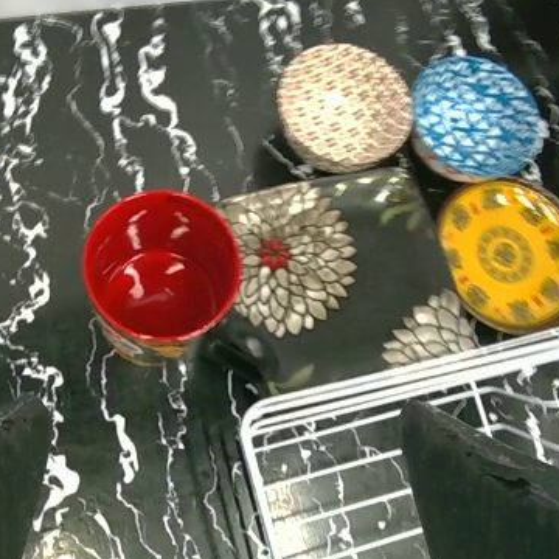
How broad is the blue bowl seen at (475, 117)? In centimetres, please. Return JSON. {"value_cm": 11.3}
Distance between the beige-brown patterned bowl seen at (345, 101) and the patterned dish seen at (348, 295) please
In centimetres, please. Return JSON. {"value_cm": 16.6}
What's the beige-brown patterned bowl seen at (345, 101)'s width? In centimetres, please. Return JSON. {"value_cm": 11.3}
